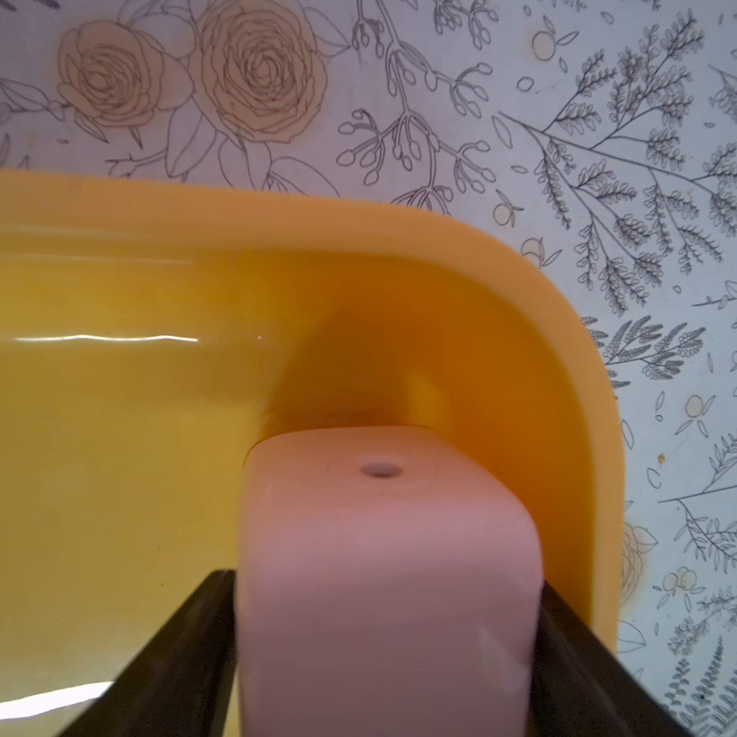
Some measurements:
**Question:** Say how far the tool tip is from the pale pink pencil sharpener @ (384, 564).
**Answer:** Around 3.4 cm to the pale pink pencil sharpener @ (384, 564).

